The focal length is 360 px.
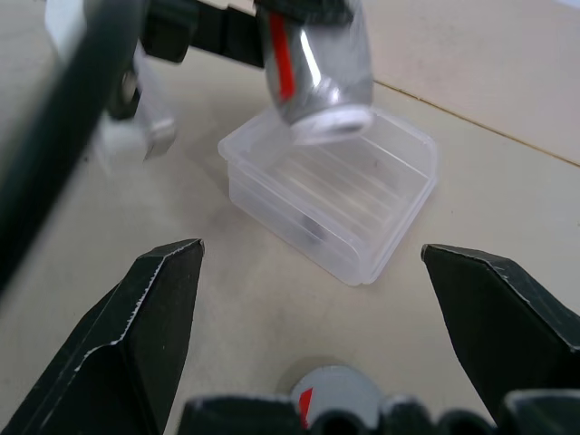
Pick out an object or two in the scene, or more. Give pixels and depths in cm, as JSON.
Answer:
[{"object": "box", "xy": [331, 194], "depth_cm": 23.6}]

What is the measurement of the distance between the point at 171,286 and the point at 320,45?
0.118 metres

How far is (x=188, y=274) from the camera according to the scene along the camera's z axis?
0.090m

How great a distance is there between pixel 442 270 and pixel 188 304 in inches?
2.58

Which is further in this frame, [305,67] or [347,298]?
[347,298]

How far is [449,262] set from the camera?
89 millimetres

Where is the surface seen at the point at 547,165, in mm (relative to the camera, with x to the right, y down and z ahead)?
(223, -44, 298)

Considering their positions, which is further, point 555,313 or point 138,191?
point 138,191

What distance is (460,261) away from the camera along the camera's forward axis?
0.084 meters

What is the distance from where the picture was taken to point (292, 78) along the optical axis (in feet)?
0.499

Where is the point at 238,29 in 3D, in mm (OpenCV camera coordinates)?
(-20, -88, 167)

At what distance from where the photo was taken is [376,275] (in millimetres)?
204

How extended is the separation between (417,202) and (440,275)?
0.500 ft

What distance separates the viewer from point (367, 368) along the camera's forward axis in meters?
0.171

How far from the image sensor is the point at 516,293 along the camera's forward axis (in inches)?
2.63

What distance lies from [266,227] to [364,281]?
64 mm

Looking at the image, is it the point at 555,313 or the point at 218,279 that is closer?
the point at 555,313

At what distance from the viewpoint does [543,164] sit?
29.8cm
